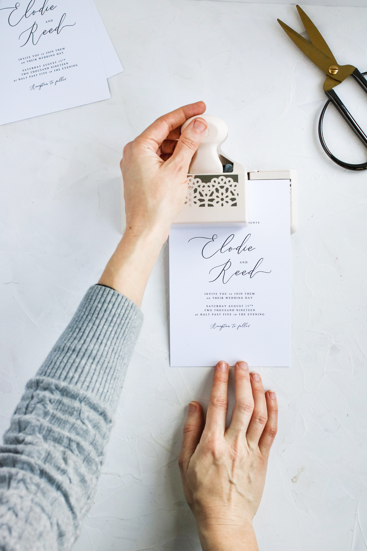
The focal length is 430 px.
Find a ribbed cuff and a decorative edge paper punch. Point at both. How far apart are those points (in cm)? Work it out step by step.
Ribbed cuff: pixel (96, 345), depth ~ 35.4 cm
Decorative edge paper punch: pixel (221, 184), depth ~ 44.9 cm
Difference across the image ~ 19.0 cm
Depth difference = 44.9 - 35.4 = 9.5 cm
Straight-line distance = sqrt(difference across the image**2 + depth difference**2) = sqrt(19.0**2 + 9.5**2) = 21.2 cm
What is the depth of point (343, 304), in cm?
49.6
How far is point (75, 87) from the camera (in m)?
0.513
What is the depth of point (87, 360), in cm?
34.5
